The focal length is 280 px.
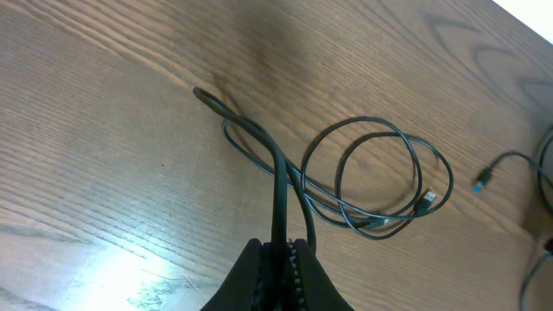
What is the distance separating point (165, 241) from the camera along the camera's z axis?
0.29 m

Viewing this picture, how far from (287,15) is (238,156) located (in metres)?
0.19

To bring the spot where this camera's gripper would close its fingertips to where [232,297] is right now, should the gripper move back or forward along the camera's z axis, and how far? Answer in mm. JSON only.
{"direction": "back", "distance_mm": 36}

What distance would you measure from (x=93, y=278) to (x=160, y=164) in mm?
127

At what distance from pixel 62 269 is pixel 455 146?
1.665ft

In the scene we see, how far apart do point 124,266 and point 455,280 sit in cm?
43.0

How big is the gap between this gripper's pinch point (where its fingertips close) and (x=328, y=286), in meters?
0.03

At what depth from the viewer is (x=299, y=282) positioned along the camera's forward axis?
2.69 inches

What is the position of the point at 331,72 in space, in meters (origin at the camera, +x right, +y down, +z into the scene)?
(0.068, -0.107, 0.361)

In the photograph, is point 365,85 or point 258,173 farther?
point 365,85

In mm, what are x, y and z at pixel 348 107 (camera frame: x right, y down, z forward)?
(91, -63, 365)

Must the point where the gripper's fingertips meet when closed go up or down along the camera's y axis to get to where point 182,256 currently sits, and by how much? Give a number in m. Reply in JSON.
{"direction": "down", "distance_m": 0.073}

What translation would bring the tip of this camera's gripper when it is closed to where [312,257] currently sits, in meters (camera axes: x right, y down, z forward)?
(0.010, -0.005, -0.018)

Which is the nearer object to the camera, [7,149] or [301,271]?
[301,271]

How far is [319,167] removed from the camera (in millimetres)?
348

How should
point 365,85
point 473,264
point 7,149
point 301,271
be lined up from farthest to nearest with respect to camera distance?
1. point 473,264
2. point 365,85
3. point 7,149
4. point 301,271

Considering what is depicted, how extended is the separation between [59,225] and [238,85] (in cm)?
22.9

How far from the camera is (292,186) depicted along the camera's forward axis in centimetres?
33.4

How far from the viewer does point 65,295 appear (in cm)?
26.5

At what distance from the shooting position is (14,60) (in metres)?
0.27

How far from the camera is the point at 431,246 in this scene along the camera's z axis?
389mm

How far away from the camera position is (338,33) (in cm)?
36.8

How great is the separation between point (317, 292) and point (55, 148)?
1.016 feet

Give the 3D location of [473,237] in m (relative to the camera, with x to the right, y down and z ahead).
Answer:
(0.290, 0.121, 0.412)

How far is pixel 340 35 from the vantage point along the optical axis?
0.37m

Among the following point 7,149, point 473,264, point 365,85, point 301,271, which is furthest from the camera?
point 473,264

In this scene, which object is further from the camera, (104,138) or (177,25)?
(177,25)
